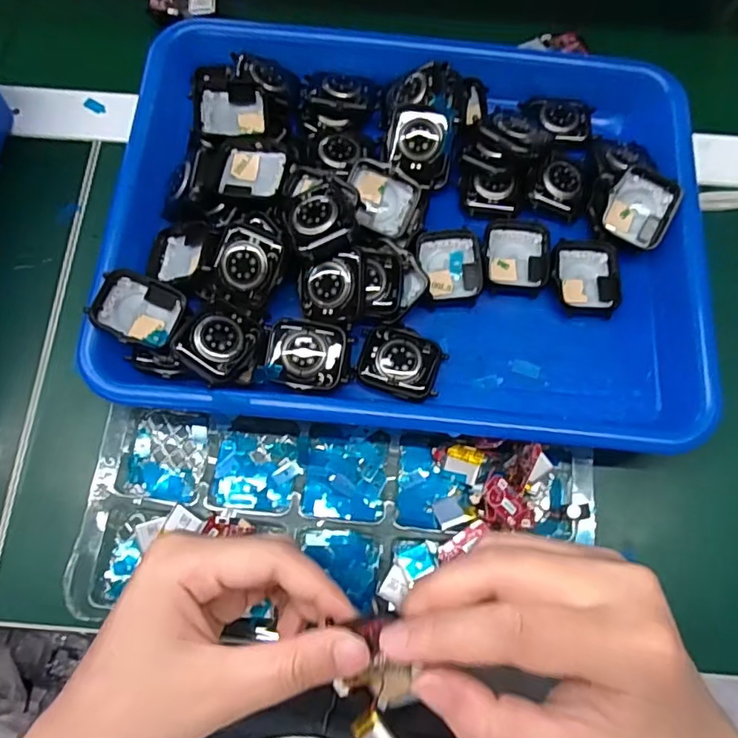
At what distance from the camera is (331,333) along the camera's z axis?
0.29m

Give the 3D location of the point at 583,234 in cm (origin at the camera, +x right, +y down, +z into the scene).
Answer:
(12.8, -8.1, 34.0)

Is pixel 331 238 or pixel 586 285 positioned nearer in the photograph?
pixel 331 238

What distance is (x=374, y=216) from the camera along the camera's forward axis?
323mm

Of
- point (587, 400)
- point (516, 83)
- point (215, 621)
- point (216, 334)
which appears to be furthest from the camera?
point (516, 83)

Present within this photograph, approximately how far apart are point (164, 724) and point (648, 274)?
1.050 ft

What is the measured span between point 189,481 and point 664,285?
0.933 feet

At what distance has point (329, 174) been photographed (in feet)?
1.00

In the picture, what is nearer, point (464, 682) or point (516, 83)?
point (464, 682)

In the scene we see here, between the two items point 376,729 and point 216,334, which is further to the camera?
point 216,334

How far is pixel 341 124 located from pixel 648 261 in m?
0.20

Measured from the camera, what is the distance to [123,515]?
287 millimetres

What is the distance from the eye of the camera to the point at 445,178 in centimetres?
33.3

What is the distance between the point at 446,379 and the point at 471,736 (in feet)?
0.56

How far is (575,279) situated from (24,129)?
0.37 m

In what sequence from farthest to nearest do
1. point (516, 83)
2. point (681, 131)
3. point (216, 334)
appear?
point (516, 83) → point (681, 131) → point (216, 334)

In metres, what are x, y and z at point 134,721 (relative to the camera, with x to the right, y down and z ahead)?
(-0.079, 0.119, 0.183)

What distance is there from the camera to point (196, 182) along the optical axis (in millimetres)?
301

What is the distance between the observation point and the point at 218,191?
0.31m

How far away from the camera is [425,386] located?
30.0cm

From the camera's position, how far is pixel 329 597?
0.21 m

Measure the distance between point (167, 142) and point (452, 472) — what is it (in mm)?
258

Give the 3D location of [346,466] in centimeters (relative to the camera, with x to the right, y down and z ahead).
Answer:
(-1.3, 5.3, 30.0)
